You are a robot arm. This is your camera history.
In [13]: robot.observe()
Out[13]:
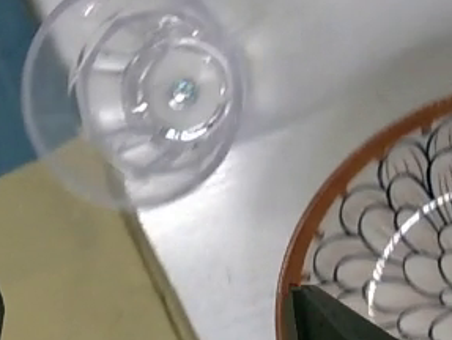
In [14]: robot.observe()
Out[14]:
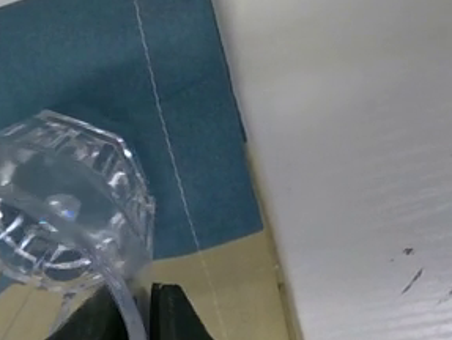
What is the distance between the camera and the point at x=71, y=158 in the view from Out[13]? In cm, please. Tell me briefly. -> Approximately 32.3 centimeters.
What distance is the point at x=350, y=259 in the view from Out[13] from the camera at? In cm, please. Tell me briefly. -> 29.2 centimeters.
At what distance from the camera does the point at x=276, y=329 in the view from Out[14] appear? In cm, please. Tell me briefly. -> 22.9 centimeters from the camera.
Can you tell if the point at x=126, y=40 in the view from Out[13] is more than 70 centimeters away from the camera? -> No.
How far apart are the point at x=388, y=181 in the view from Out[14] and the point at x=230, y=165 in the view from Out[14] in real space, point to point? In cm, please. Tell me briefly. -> Best guess: 5.4 centimeters.
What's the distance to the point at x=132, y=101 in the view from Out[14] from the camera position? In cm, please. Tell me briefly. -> Looks like 21.1 centimeters.
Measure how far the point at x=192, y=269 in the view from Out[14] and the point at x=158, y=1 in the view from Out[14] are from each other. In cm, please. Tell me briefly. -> approx 9.4 centimeters
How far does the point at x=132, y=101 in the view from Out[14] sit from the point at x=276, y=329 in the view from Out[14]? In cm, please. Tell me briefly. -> About 9.8 centimeters.
